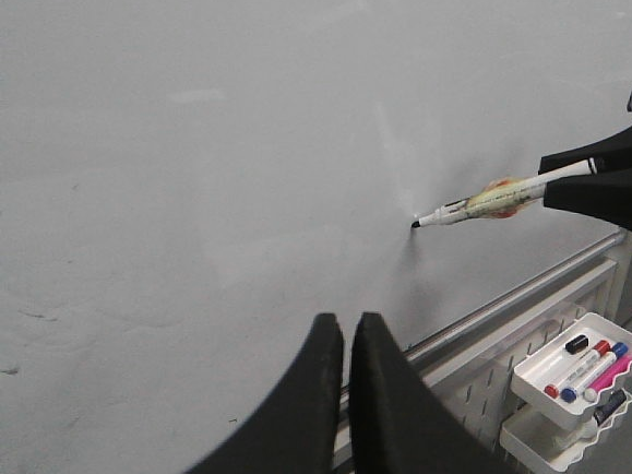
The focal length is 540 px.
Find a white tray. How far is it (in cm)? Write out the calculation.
Pixel: (535, 372)
Edges: (553, 339), (607, 395)
Size in the image = √((607 − 553)² + (395 − 339)²) = 78 px
True size ≈ 9.1 cm
Depth = focal length × true size ÷ size in the image = 540 × 9.1 ÷ 78 = 63.0 cm
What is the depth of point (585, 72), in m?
0.52
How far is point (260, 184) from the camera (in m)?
0.30
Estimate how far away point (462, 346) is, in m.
0.54
